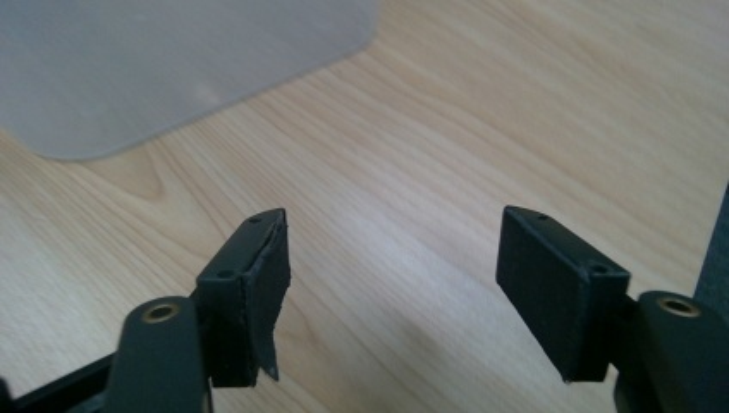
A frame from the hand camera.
viewer distance to the spot at (686,179) - 18.4 centimetres
estimated depth of the box at pixel (155,69) - 17.4 centimetres
spatial distance the spot at (312,90) to the box at pixel (155,69) - 7.3 centimetres
